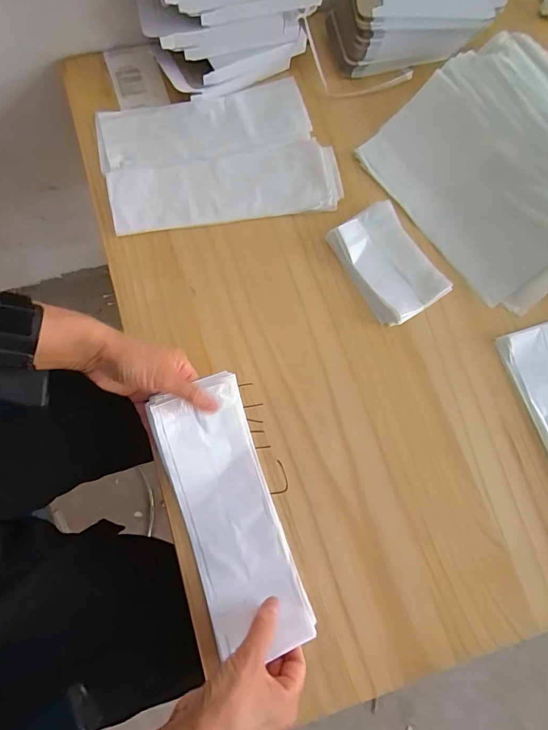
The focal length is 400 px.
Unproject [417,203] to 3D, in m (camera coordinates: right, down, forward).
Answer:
(0.167, -0.190, 0.473)

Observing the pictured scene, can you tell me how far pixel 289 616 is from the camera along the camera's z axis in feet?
1.18

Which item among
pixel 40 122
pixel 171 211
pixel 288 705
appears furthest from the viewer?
pixel 40 122

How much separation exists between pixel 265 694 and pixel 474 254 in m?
0.47

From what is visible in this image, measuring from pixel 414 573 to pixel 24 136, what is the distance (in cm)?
73.0

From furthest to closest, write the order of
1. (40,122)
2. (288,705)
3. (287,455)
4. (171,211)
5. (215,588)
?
(40,122), (171,211), (287,455), (215,588), (288,705)

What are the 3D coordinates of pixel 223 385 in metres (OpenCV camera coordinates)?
(-0.051, 0.020, 0.398)

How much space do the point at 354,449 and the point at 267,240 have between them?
252mm

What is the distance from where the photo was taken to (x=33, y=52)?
1.591 feet

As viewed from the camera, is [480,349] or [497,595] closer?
[497,595]

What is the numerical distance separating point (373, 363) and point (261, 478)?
0.17m

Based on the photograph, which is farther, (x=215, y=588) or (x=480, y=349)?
(x=480, y=349)

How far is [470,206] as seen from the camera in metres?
0.46

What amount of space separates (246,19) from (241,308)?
12.27 inches

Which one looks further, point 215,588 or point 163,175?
point 163,175

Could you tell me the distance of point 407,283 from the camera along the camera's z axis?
44.8cm

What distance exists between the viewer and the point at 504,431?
429 millimetres

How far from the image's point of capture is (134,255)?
0.45 metres

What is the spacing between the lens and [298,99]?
0.48m

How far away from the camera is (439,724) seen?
78.1cm

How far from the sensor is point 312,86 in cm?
50.1

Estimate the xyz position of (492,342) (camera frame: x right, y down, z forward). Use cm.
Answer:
(23.9, -2.5, 45.0)

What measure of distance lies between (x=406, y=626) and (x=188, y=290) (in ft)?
1.30
